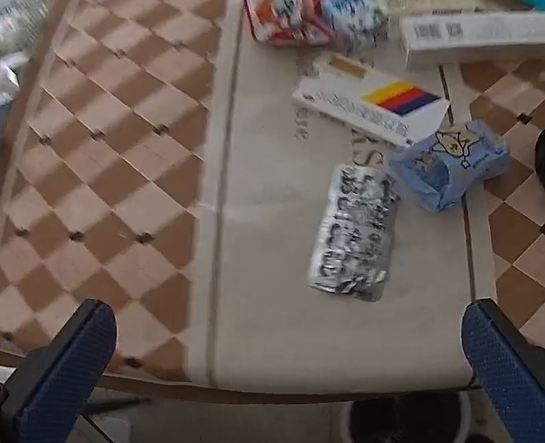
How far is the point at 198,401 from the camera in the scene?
1.200 ft

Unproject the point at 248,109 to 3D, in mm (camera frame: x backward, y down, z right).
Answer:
(-409, -111, -24)

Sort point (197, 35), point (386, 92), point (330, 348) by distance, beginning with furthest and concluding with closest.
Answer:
point (197, 35)
point (386, 92)
point (330, 348)

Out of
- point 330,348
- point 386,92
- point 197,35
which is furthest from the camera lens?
point 197,35

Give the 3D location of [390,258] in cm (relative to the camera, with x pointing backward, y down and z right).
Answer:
(-34.1, 3.2, 9.8)

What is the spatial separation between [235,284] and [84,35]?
40.8 centimetres

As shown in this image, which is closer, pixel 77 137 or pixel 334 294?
pixel 334 294

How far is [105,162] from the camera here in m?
0.419

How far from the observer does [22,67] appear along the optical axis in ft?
1.639

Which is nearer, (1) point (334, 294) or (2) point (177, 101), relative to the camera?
(1) point (334, 294)

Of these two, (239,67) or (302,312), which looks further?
(239,67)

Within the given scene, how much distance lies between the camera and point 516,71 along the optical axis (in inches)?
14.72

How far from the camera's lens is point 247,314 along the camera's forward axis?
13.68 inches

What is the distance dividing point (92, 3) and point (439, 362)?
0.629 meters

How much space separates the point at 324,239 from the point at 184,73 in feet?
0.806

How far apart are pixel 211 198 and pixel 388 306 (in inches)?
7.30

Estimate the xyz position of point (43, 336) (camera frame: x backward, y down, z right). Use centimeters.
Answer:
(-36.9, 12.1, -23.1)

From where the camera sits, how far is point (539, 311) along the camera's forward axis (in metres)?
0.301

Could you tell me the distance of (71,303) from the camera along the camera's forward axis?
1.234 feet

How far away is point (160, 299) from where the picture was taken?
363 mm

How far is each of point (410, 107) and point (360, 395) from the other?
269mm

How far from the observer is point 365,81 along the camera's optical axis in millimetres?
395

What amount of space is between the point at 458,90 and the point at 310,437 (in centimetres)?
87.8
